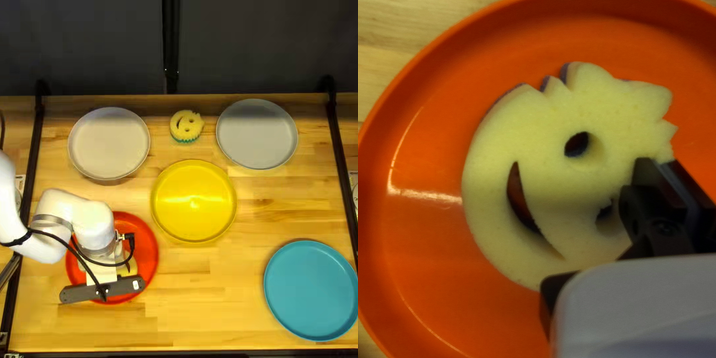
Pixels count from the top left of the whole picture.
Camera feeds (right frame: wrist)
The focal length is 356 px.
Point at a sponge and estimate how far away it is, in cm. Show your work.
Location: (540, 146)
Opposite edges: (507, 277), (611, 74)
Span in the image = sqrt((611 - 507)**2 + (277 - 74)**2) = 228 px
Actual span ~ 10.3 cm
Distance = focal length * actual span / span in the image = 356 * 10.3 / 228 = 16.1 cm
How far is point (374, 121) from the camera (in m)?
0.155
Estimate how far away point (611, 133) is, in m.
0.153
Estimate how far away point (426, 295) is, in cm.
20.3
